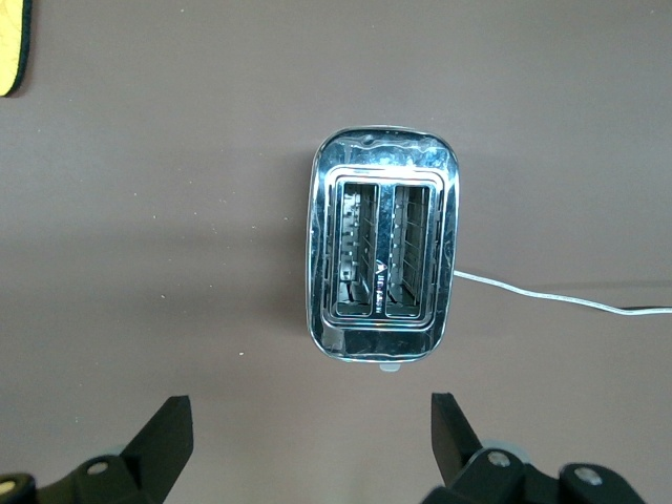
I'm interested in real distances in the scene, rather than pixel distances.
Prompt: I'd like to know the distance between pixel x=379, y=83 and pixel x=222, y=389.
Response: 0.510 metres

Prompt: Which object, pixel x=538, y=433 or pixel x=110, y=46, has more distance to the camera?
Response: pixel x=538, y=433

Prompt: distance from camera to pixel x=49, y=206?
Response: 0.573 metres

Prompt: From this vantage point, how far off is pixel x=222, y=389?
Response: 0.626 metres

Prompt: How far is pixel x=216, y=153 located from pixel x=456, y=347?
Response: 0.458 metres

Prompt: Pixel x=379, y=83 is less than 0.29 metres from camera, true?
Response: nope

Prompt: how far apart pixel x=110, y=46 and pixel x=538, y=433
Response: 0.862 metres

Prompt: Find the distance between pixel x=456, y=347 and the camera.
Response: 0.627 metres

